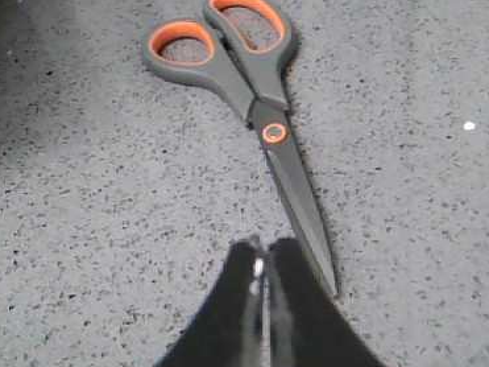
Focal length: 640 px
lateral correction for the scissors at pixel 243,71 (m)	left: 0.008
remaining gripper advance to the scissors at pixel 243,71 (m)	0.216
